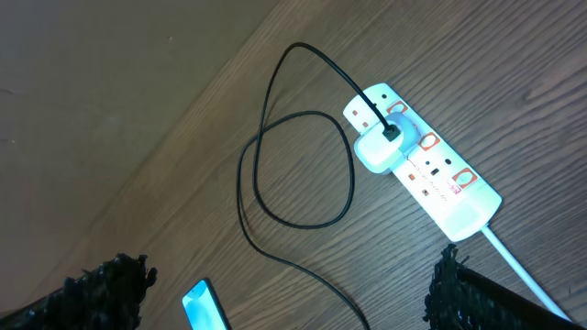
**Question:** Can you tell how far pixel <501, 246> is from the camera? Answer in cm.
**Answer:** 30.3 centimetres.

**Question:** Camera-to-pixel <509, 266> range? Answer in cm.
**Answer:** 30.0 centimetres.

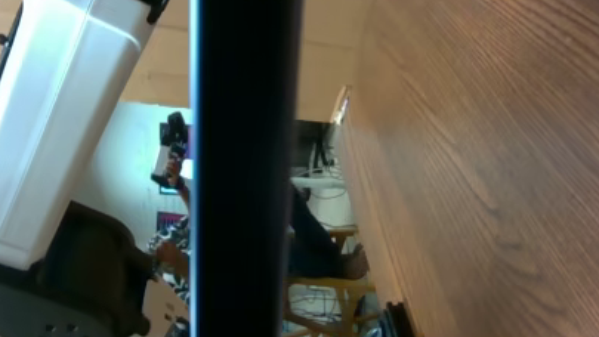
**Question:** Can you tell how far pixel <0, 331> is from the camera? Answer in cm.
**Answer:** 27.1 centimetres.

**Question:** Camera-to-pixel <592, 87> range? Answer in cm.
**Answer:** 33.0 centimetres.

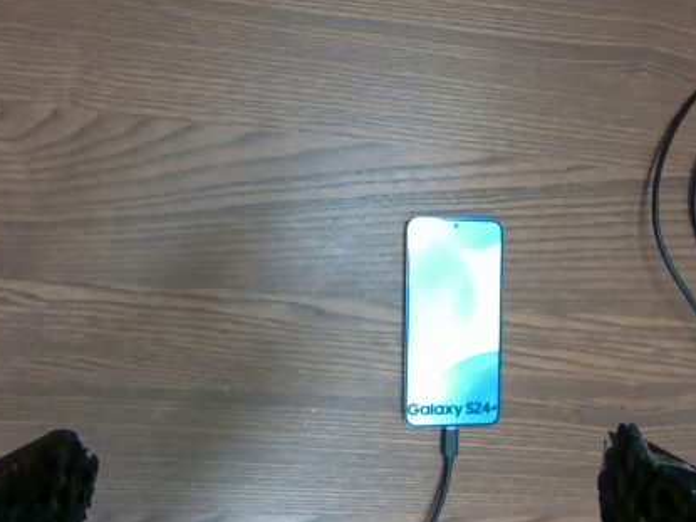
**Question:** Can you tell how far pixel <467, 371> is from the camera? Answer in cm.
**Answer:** 41.5 centimetres.

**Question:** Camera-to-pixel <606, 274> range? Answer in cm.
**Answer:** 43.9 centimetres.

